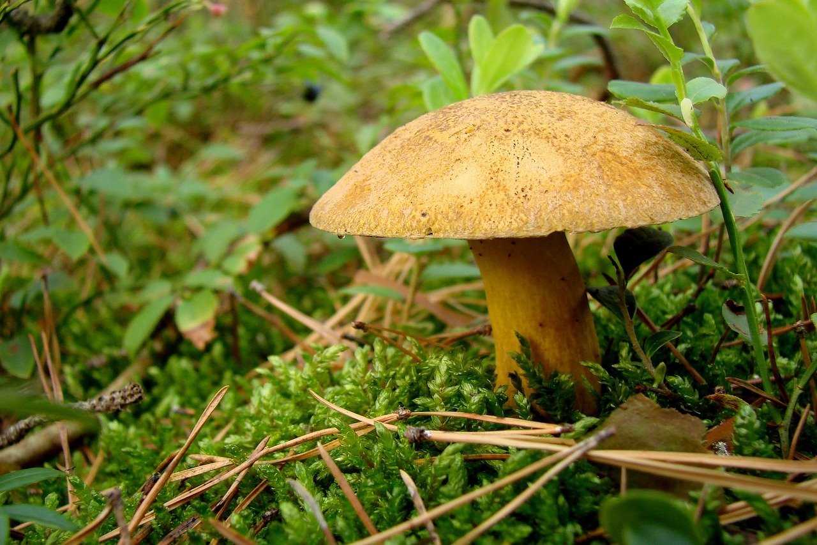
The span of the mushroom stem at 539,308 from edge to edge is 23 mm.
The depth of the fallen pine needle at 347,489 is 128 mm.
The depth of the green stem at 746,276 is 125 mm.
